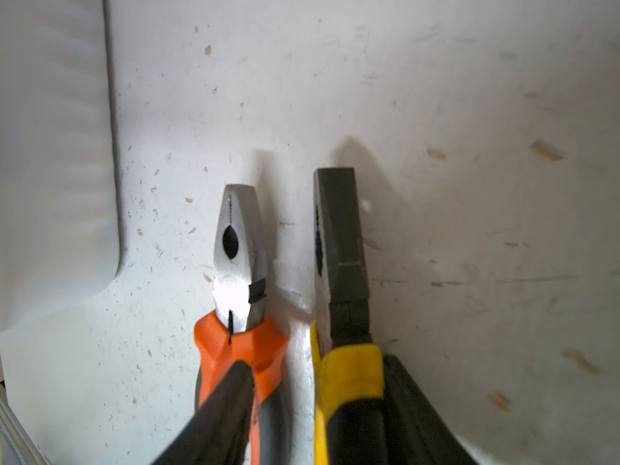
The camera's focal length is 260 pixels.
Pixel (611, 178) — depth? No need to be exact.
Approximately 0.06 m
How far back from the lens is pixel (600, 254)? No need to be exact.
Approximately 0.07 m
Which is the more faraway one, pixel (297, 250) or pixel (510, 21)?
Pixel (297, 250)
